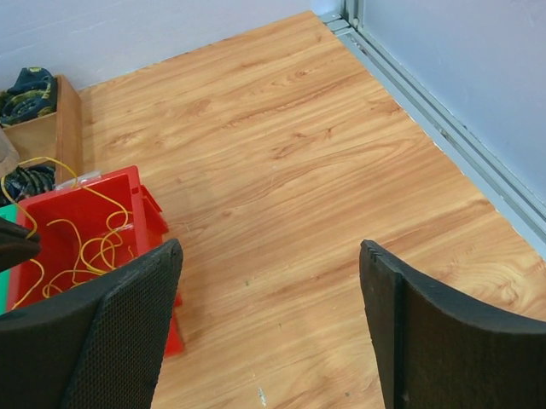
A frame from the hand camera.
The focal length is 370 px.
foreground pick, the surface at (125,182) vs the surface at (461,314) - the surface at (461,314)
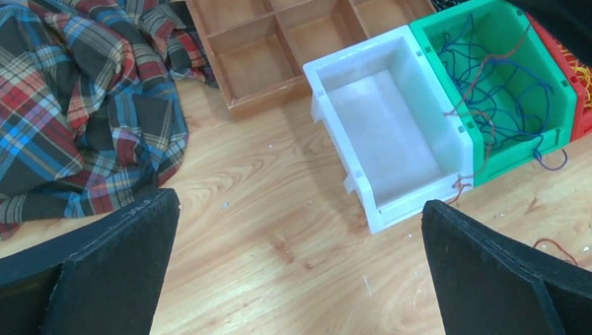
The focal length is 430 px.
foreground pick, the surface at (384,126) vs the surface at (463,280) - the surface at (463,280)
